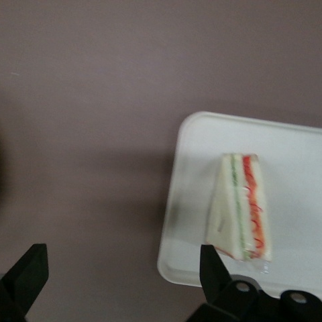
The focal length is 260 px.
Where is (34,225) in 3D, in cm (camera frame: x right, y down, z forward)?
(-19.8, 10.1, 39.4)

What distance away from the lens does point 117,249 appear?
406 millimetres

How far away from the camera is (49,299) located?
41.9 centimetres

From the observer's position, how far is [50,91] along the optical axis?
14.13 inches

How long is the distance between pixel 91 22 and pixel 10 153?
0.22 meters

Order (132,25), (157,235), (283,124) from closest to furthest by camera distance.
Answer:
(132,25), (283,124), (157,235)

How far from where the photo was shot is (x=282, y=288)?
1.385 feet

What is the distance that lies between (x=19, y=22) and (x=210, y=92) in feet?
0.91

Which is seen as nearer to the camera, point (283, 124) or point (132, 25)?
point (132, 25)

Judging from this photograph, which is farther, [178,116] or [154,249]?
[154,249]

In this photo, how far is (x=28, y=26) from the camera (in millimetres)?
343

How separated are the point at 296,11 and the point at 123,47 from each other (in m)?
0.23

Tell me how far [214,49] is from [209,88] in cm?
5.2

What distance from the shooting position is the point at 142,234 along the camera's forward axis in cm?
40.2

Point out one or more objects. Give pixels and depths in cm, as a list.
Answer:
- tray (304,269): 41.7 cm
- sandwich (239,207): 32.8 cm

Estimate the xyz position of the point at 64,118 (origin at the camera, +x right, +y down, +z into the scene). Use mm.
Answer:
(-140, -61, 367)

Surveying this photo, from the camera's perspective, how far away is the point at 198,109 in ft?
1.21

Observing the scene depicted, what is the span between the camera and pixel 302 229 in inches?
15.93
